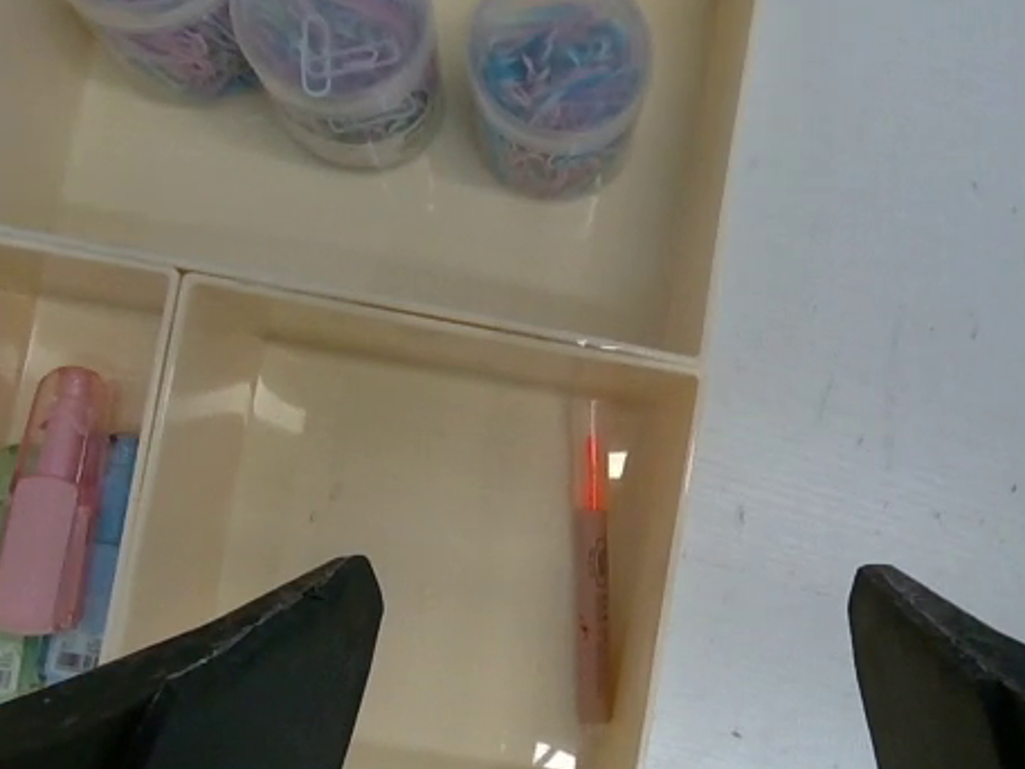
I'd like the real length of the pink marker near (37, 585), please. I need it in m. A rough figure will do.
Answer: 0.08
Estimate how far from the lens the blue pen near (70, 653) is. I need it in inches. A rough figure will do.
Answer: 11
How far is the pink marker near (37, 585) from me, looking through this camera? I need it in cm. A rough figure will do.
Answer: 27
